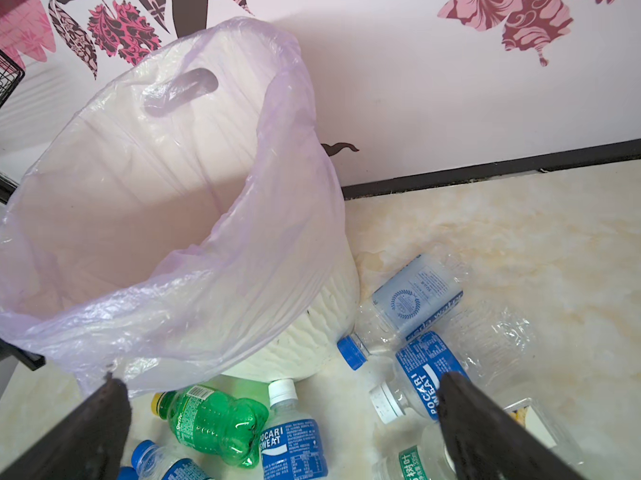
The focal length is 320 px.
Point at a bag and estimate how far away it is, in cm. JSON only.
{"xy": [171, 234], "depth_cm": 41.9}
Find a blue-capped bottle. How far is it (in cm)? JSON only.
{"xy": [417, 297], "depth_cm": 33.8}
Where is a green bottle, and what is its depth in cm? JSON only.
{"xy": [215, 421], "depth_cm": 35.3}
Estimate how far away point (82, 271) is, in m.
0.296
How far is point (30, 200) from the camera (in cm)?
28.1
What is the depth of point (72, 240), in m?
0.303
